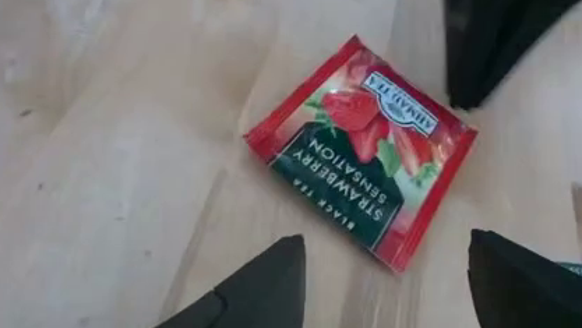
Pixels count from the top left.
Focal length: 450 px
**Question:** Depth check: which is nearer the camera, the spot at pixel (69, 311) or the spot at pixel (253, 136)?
**Answer:** spot at pixel (69, 311)

**Question:** the depth at the spot at pixel (260, 10)? Report lengths in millimetres. Leave out the unit.
**Answer:** 187

**Question:** whats closer to the camera the spot at pixel (447, 99) or the spot at pixel (253, 84)
**Answer:** spot at pixel (253, 84)

**Question:** the depth at the spot at pixel (279, 293)? Report lengths in millimetres. Leave out the unit.
**Answer:** 79

